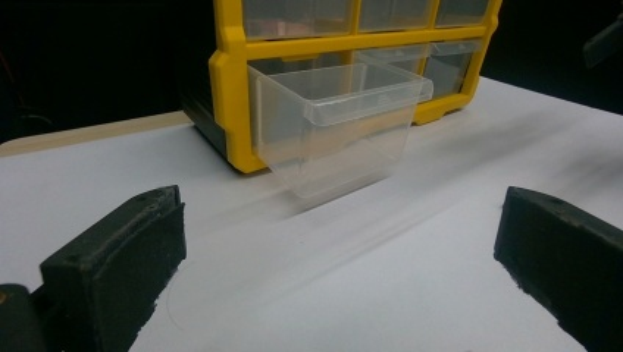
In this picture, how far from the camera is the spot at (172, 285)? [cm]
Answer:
I'd say 20.4 cm.
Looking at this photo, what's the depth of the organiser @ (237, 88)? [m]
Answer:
0.253 m, roughly.
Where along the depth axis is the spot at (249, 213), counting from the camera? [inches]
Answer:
Its depth is about 10.5 in.
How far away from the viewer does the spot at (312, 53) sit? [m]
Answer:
Close to 0.284 m.
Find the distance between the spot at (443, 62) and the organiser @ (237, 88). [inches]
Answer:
Straight line: 11.9 in.
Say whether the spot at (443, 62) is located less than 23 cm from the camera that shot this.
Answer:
No
